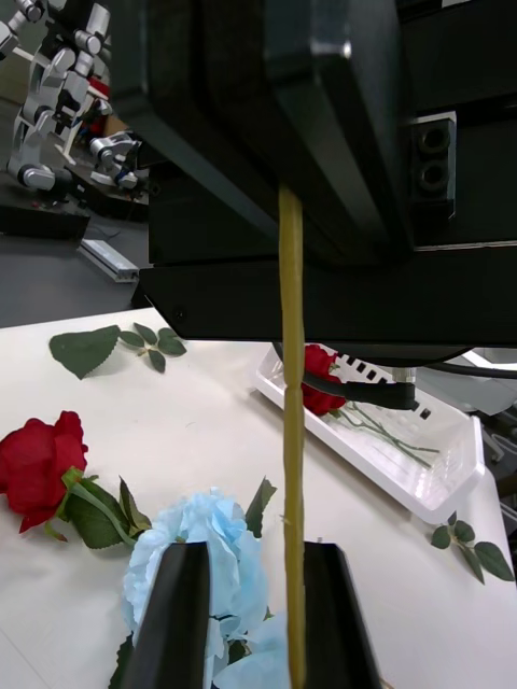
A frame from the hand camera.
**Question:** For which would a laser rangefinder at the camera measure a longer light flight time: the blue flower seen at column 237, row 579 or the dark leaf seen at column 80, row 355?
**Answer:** The dark leaf.

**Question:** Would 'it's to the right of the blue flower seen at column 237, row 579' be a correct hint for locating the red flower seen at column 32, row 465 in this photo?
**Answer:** No.

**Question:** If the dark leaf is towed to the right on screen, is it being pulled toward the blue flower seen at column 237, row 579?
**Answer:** Yes.

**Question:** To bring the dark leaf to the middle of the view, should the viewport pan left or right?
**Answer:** Left.

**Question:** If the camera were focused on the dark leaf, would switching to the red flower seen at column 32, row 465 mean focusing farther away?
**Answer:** No.

